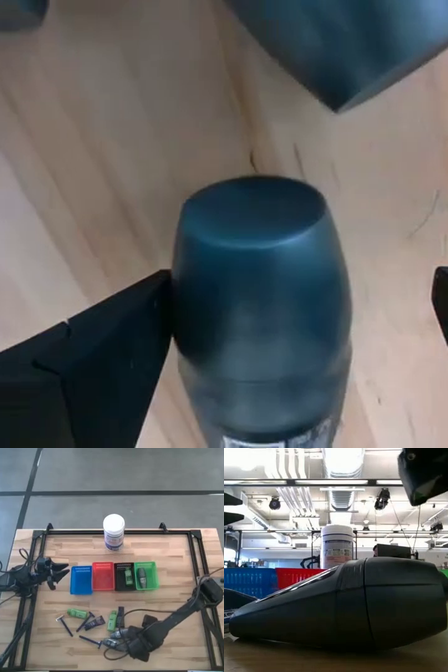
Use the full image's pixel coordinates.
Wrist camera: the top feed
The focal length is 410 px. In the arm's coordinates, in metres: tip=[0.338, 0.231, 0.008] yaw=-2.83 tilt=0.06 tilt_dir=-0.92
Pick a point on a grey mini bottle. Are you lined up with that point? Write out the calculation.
Grey mini bottle: pixel (260, 305)
Spot straight below the gripper: (316, 291)
Offset right in the picture: about -0.014 m
Offset up in the picture: about 0.009 m (measured in the arm's xy plane; from this camera angle, the point appears below the landing spot)
Picture right, in the arm's axes = (cos(yaw), sin(yaw)) = (cos(-2.83), sin(-2.83)) = (-0.952, -0.307)
Picture up, in the arm's axes = (-sin(yaw), cos(yaw)) = (0.307, -0.952)
Move = offset right * picture right + offset up * picture up = -0.014 * (-0.952, -0.307) + 0.009 * (0.307, -0.952) = (0.016, -0.004) m
New position = tip + move = (0.338, 0.231) + (0.016, -0.004) = (0.354, 0.227) m
Length of the move = sqrt(0.016^2 + (-0.004)^2) = 0.016 m
Lined up (within 0.02 m)? 0.016 < 0.02, so yes
